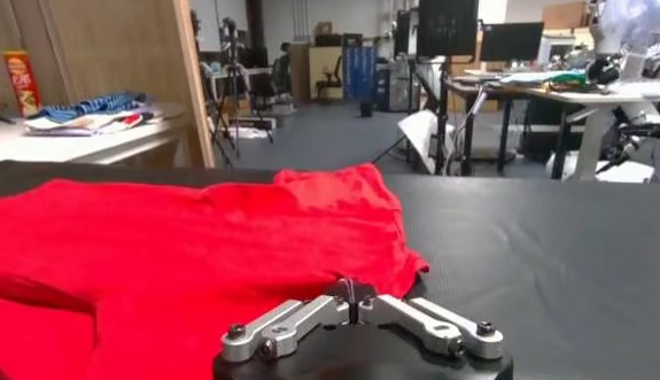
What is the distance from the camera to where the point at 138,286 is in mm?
274

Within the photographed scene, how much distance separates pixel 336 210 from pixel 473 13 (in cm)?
179.2

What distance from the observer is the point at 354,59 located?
22.674 feet

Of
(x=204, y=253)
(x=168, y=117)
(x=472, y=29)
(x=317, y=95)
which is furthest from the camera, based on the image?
(x=317, y=95)

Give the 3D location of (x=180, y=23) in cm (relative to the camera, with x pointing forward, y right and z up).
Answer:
(94.9, -37.3, 41.5)

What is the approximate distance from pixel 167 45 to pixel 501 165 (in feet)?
8.746

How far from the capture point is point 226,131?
14.442ft

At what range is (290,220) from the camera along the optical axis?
382 mm

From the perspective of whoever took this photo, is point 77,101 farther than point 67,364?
Yes

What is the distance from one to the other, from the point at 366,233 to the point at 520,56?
3.697 metres

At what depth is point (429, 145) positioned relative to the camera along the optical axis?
313.9 centimetres

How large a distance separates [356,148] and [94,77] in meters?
2.795

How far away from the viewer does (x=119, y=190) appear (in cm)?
47.8

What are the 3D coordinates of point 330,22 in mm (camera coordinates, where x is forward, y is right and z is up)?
(6860, -2, 3010)

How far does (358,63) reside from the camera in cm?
693.5

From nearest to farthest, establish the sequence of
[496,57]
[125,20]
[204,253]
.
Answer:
1. [204,253]
2. [125,20]
3. [496,57]

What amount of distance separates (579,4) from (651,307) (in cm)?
698.7

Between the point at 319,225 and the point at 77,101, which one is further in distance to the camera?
the point at 77,101

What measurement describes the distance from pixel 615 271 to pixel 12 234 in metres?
0.547

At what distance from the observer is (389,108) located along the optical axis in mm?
6120

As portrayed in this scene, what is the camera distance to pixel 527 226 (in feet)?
1.218

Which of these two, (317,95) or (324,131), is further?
(317,95)

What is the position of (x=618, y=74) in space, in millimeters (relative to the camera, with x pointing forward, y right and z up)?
(1989, 1520, 611)
